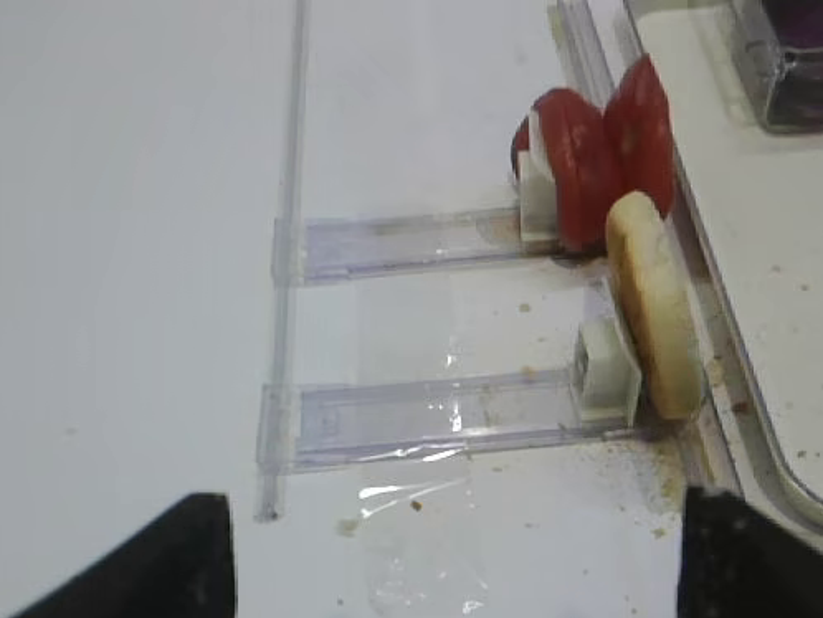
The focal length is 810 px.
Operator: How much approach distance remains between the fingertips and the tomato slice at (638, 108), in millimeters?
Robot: 274 mm
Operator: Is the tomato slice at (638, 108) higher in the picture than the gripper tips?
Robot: yes
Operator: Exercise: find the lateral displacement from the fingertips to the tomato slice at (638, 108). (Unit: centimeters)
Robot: right: 8.5 cm
